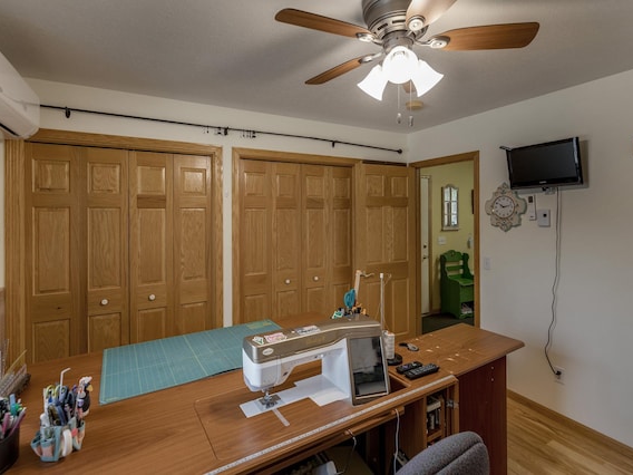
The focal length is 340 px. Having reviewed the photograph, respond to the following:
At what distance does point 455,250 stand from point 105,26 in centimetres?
494

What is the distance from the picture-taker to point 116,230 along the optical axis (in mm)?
2459

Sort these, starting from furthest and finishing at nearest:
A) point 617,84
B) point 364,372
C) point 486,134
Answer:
point 486,134, point 617,84, point 364,372

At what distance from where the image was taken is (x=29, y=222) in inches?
86.8

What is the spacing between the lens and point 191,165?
2683mm

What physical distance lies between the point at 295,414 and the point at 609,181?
2.47 metres

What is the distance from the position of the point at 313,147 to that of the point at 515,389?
8.91 feet

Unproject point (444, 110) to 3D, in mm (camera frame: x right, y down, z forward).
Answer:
(1096, -1088, 2896)

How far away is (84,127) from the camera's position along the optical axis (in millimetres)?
2281

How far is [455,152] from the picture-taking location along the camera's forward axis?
126 inches

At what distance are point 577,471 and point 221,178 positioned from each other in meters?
3.10

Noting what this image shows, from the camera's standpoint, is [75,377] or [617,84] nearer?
[75,377]

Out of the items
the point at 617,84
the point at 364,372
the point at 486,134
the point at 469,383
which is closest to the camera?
the point at 364,372

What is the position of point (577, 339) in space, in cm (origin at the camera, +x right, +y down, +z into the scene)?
(185, 72, 239)

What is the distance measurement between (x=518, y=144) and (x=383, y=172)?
119 cm

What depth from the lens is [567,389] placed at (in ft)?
8.06

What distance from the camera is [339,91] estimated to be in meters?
2.43

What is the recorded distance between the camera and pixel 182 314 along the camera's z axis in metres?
2.69

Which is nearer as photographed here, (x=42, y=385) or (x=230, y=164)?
(x=42, y=385)

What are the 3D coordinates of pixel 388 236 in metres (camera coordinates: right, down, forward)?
(0.74, -0.01, 3.47)

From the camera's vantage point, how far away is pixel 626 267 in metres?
2.16

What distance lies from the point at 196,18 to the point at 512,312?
299 centimetres
